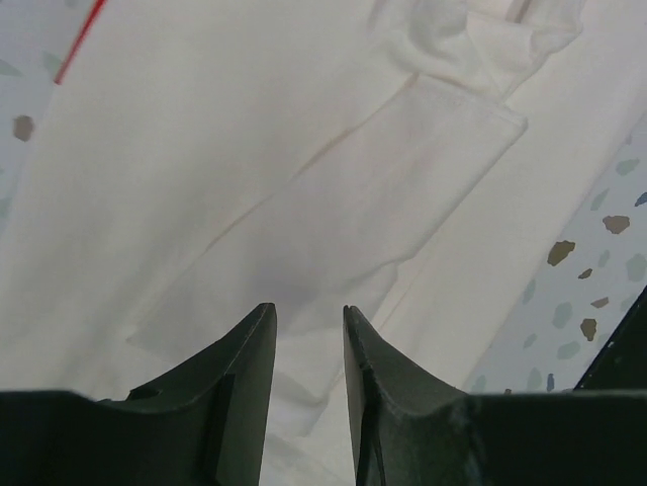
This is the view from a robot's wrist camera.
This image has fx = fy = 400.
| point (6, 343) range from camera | 187 millimetres |
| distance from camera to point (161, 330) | 202 millimetres |
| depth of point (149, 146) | 172 millimetres |
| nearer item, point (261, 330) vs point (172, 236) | point (261, 330) |
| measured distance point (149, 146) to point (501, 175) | 178 millimetres |
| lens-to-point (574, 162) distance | 221 millimetres |
